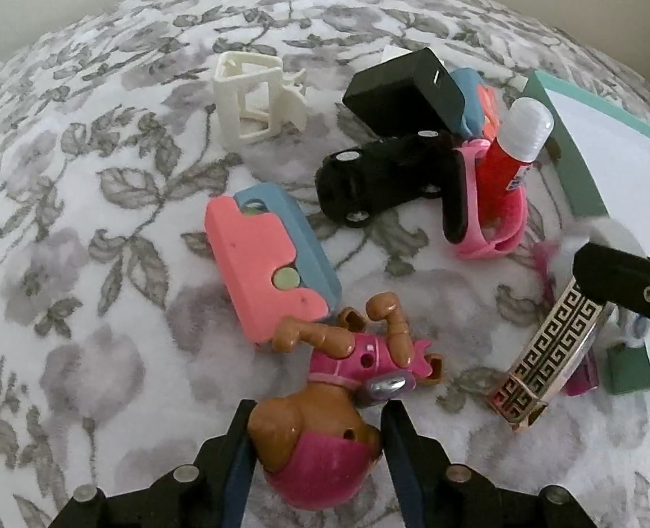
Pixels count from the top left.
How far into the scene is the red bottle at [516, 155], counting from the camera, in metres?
0.124
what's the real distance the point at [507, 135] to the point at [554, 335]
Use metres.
0.082
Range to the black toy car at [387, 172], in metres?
0.152
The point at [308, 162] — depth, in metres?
0.184
